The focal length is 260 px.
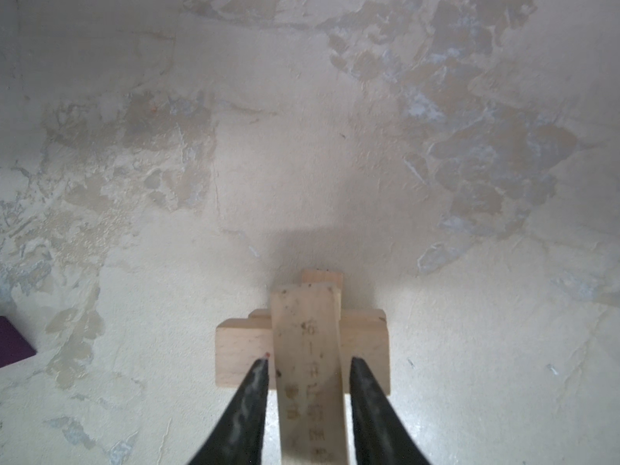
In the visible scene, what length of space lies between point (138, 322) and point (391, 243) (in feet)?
0.592

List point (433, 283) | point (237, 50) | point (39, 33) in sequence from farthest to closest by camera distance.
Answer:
point (39, 33) > point (237, 50) > point (433, 283)

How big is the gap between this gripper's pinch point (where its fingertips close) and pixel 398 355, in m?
0.090

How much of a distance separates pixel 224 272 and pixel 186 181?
66 millimetres

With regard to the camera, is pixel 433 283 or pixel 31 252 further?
pixel 31 252

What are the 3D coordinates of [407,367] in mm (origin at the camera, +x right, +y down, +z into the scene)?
(60, 77, 161)

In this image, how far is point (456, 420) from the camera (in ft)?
0.513

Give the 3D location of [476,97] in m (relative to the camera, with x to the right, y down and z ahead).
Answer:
(0.104, -0.079, 0.162)

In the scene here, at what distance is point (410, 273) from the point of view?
6.42 inches

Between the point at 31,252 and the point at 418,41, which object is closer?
the point at 418,41

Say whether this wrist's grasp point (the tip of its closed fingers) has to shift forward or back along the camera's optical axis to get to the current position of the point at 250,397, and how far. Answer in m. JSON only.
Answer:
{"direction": "back", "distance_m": 0.020}

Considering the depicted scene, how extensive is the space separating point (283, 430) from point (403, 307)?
10.0 centimetres

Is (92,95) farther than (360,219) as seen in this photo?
Yes

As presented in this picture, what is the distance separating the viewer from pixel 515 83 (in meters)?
0.160

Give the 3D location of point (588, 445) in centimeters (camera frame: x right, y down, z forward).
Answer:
(15.6, 11.1, 14.8)

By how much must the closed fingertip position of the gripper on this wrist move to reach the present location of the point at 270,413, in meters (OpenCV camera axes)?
(-0.024, 0.059, 0.075)

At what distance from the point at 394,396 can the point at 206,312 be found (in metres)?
0.130

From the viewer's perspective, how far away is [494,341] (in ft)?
0.510

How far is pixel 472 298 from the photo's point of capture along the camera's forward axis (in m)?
0.158

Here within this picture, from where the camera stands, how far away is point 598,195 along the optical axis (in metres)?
0.152

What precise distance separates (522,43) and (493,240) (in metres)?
0.115

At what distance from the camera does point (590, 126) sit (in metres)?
0.153

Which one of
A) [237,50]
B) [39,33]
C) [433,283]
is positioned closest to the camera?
[433,283]

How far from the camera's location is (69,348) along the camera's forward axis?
19.1 centimetres

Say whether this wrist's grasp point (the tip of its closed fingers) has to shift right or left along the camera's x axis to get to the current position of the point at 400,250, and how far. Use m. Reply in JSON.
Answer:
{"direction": "right", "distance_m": 0.058}

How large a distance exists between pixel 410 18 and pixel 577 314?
0.197m

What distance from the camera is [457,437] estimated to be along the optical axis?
0.156 meters
